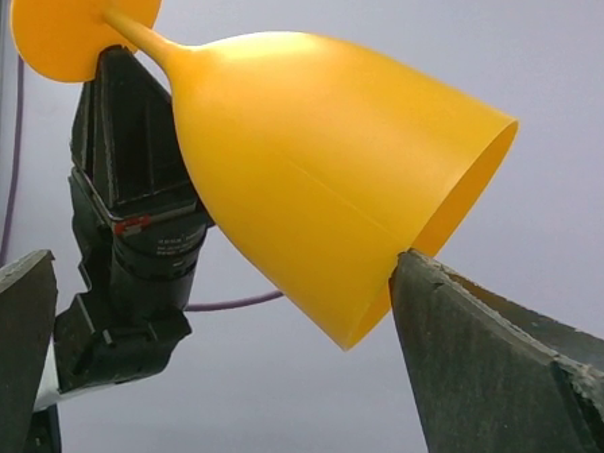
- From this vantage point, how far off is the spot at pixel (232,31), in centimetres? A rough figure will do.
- Its depth is about 78 centimetres.
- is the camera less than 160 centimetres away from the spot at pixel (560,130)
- yes
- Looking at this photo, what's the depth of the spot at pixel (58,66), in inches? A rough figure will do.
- Around 9 inches.
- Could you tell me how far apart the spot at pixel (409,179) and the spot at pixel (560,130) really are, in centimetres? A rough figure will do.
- Approximately 71 centimetres.
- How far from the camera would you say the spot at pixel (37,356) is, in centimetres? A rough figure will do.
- The spot at pixel (37,356) sits about 13 centimetres away.
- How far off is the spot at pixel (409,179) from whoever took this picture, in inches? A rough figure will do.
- About 6 inches.
